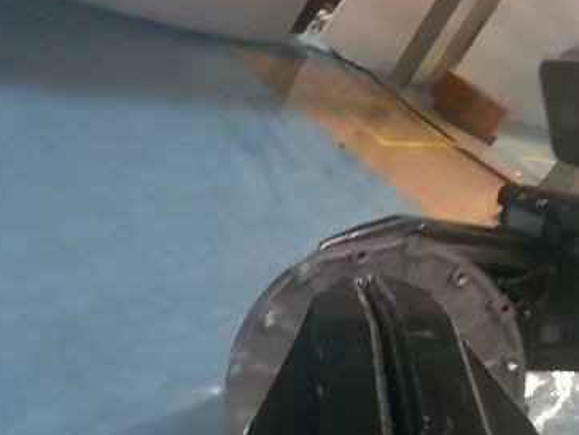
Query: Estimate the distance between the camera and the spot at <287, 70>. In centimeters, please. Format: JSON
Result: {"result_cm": 85.5}
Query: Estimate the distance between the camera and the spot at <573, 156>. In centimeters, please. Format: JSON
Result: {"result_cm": 21.2}
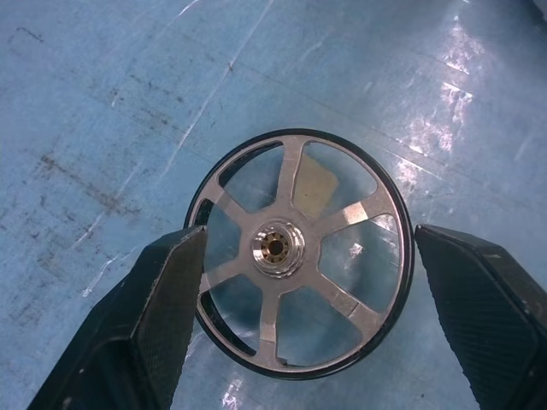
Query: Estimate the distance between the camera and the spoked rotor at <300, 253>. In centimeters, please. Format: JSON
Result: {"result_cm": 11.6}
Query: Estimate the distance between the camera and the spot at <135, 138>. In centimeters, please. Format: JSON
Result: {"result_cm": 16.1}
